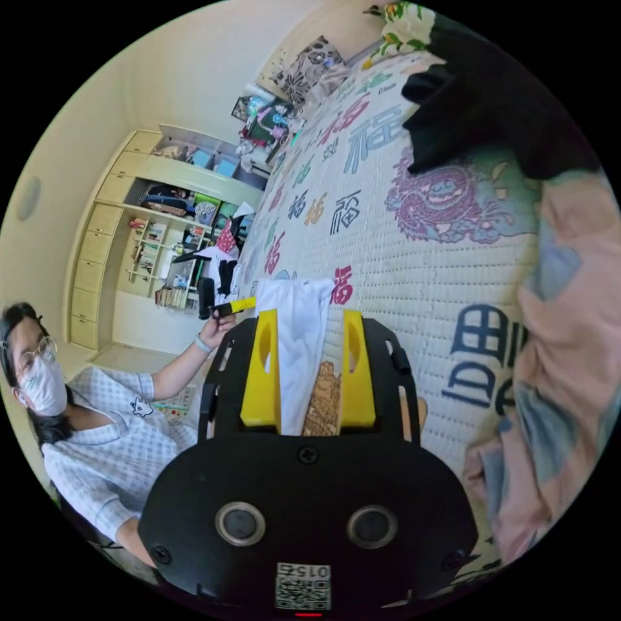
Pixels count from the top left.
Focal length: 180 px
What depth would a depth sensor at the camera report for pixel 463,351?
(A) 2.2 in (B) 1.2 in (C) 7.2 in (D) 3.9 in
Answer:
(D)
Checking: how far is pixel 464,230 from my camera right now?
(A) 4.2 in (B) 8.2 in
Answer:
(A)
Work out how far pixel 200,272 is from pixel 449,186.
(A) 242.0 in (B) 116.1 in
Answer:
(B)
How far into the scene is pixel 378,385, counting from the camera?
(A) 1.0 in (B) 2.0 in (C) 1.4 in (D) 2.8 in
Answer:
(D)
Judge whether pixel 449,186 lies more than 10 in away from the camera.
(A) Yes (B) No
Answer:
(B)
